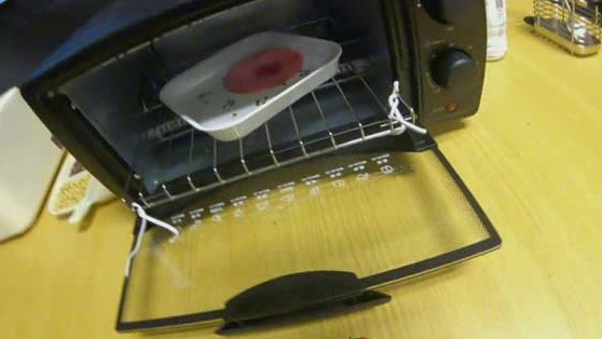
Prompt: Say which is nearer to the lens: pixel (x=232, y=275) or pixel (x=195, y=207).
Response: Pixel (x=232, y=275).

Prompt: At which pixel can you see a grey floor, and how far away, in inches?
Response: No grey floor in view, so I can't say.

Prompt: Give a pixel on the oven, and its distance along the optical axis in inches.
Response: (x=257, y=59), 13 inches

